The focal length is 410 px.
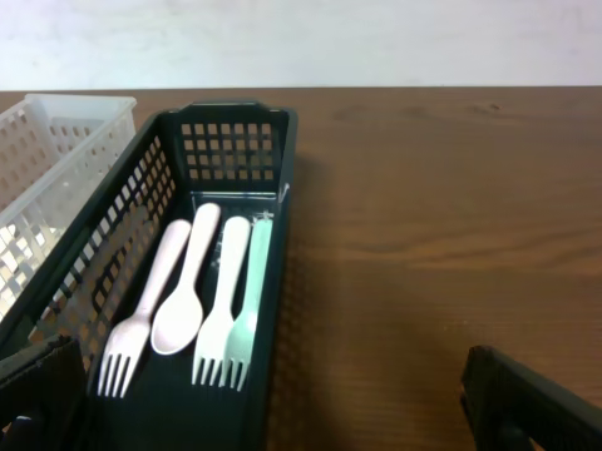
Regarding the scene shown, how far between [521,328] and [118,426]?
25.8 cm

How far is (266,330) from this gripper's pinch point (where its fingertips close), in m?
0.087

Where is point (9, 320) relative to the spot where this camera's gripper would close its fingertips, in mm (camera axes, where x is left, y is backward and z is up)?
(130, -86, -10)

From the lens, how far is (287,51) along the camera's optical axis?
556 mm

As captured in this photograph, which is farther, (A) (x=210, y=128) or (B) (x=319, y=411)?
(A) (x=210, y=128)

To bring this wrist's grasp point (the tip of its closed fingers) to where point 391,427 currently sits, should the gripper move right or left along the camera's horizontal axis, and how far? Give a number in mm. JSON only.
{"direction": "right", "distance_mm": 58}

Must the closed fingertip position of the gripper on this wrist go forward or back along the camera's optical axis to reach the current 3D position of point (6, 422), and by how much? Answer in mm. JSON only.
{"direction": "back", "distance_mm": 28}

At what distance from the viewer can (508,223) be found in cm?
35.9

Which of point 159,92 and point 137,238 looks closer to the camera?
point 137,238

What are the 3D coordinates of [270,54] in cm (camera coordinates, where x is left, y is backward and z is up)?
(4.3, -56.0, 23.7)

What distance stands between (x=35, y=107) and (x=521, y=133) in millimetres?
511

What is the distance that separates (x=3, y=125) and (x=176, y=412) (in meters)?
0.301

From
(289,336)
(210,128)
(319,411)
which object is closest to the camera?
(319,411)

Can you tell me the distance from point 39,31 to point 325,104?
1.403 feet

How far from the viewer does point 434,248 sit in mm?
336

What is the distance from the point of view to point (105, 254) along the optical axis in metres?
0.261

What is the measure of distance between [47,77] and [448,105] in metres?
0.594

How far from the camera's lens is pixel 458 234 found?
0.349 meters

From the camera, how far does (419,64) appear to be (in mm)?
559

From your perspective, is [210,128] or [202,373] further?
[210,128]

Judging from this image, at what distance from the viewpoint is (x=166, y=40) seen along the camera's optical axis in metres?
0.555

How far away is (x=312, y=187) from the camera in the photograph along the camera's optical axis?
0.403m

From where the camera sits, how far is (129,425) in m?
0.222

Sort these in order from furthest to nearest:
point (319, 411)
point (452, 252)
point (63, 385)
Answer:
1. point (452, 252)
2. point (319, 411)
3. point (63, 385)

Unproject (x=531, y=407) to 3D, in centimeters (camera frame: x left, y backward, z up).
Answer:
(-4.1, -7.5, -3.3)

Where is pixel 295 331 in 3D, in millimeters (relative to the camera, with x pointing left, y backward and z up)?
(4, -278, -72)

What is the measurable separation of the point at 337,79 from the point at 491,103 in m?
0.201
